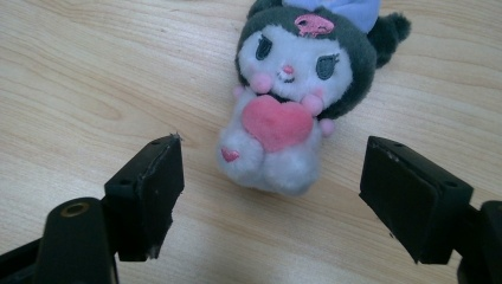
Judging by the image, how wide do you think the pink heart at (277, 122) is? In cm, please. A rough figure will do. Return JSON.
Answer: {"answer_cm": 3}
Could you work out the distance between the small plush toy at (314, 46) and the pink heart at (277, 122)? In cm, please. A rough figure will do. Return JSON.
Answer: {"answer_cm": 4}
Compute the depth of the pink heart at (277, 122) in camera coordinates. In cm, please. A rough figure will do. Return JSON.
Answer: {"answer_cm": 11}
Please tell me the depth of the small plush toy at (314, 46) as seen from the camera. In cm, please. A rough figure will do. Return JSON.
Answer: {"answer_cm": 12}
